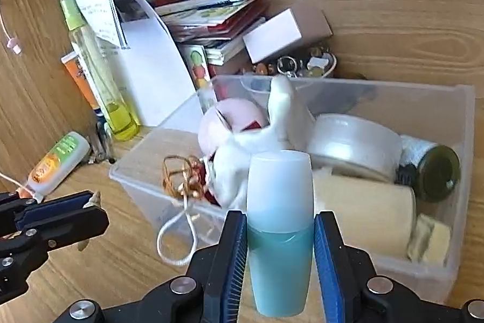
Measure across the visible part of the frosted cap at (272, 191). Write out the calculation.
Physical span ≈ 2.4 cm
Opposite edges: (247, 191), (312, 191)
Span in the image = 312 - 247 = 65 px
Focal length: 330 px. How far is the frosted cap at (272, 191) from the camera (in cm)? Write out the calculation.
Distance = focal length × physical span / span in the image = 330 × 2.4 / 65 = 12.2 cm
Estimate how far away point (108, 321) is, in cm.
6.6
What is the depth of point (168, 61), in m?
0.358
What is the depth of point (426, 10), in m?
0.309
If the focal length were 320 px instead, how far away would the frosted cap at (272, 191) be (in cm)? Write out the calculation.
Distance = focal length × physical span / span in the image = 320 × 2.4 / 65 = 11.8 cm
